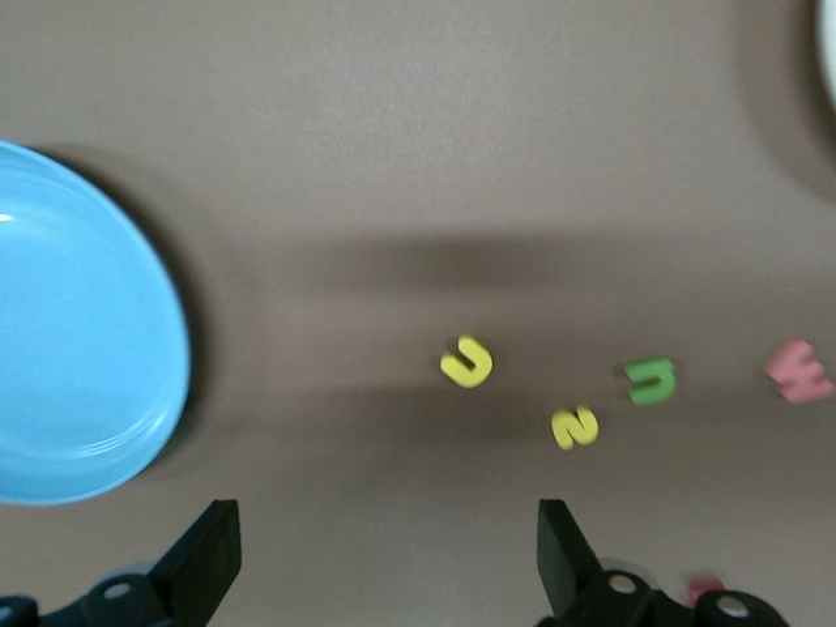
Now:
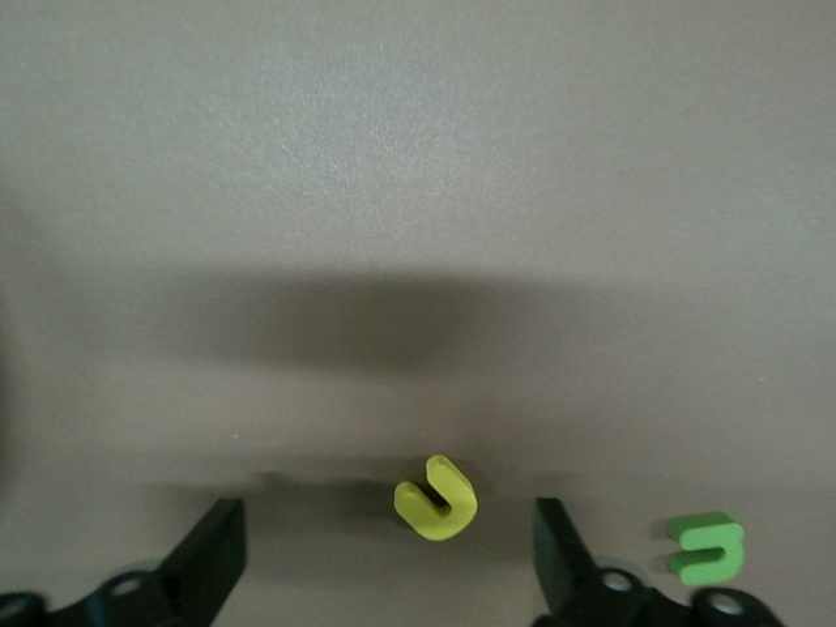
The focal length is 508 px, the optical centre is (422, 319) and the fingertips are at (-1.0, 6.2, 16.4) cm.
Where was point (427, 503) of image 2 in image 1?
[461, 364]
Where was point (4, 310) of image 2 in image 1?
[207, 275]
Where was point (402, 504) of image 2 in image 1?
[446, 365]
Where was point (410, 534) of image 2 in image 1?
[453, 386]
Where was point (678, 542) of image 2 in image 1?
[628, 375]
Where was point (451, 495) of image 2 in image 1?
[475, 358]
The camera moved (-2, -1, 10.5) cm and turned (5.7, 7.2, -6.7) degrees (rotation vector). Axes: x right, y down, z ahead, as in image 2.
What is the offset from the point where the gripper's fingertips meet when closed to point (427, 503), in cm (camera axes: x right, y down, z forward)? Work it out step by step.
Same point in image 1: (461, 364)
Lens distortion: small
With the camera's turn undone = (461, 364) rotated by (-5.7, -7.2, 6.7) degrees = (389, 416)
Shift in y = 416 − 503 = -87 px
Pixels from centre = 416 − 319 = 97 px
Depth = (focal length × move down − pixels from centre × move ahead) ÷ shift = (508 × (-1) − 97 × 10.5) ÷ (-87) = (-508 − 1018.5) ÷ (-87) = -1526.5 ÷ (-87) = 17.5 cm
Right of the camera = (x − centre x) × depth ÷ focal length = (427 − 422) × 17.5 ÷ 508 = 0.2 cm
Down from the camera = (y − centre y) × depth ÷ focal length = (503 − 319) × 17.5 ÷ 508 = 6.3 cm
Offset = (right, down, depth) − fingertips = (0.2, 6.3, 17.5) − (-1.0, 6.2, 16.4) = (1.2, 0.1, 1.1) cm
Between the fingers? maybe
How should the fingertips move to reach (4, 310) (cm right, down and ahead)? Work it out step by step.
Same point in image 1: (207, 275)
Lens distortion: small
With the camera's turn undone = (207, 275) rotated by (-5.7, -7.2, 6.7) degrees = (133, 294)
Shift in x = 133 − 4 = 129 px
Pixels from centre = 133 − 422 = -289 px
Depth = (focal length × move right − pixels from centre × move ahead) ÷ shift = (508 × (-2) − (-289) × 10.5) ÷ 129 = (-1016 − (-3034.5)) ÷ 129 = 2018.5 ÷ 129 = 15.6 cm
Right of the camera ≈ -13.0 cm
Down from the camera ≈ -0.3 cm
Offset = (right, down, depth) − fingertips = (-13.0, -0.3, 15.6) − (-1.0, 6.2, 16.4) = (-12.0, -6.5, -0.8) cm
Between the fingers? no
